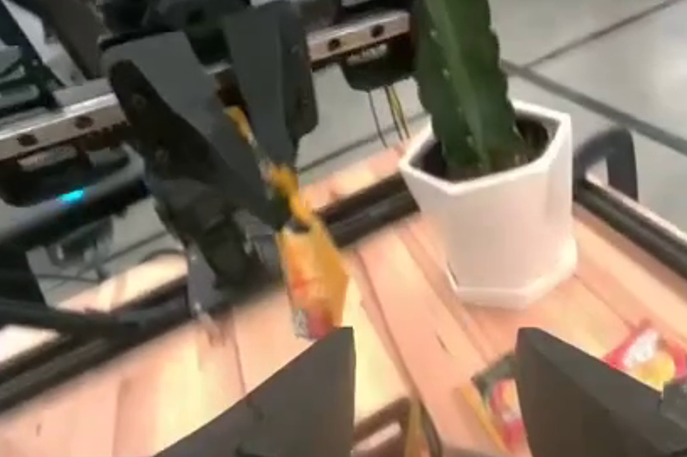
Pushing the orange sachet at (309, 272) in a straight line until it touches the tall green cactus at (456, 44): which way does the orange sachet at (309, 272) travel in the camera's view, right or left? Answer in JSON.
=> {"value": "right"}
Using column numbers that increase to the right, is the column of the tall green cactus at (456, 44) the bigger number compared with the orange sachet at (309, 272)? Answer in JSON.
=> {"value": "yes"}
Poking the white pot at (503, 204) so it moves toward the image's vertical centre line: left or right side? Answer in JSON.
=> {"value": "right"}
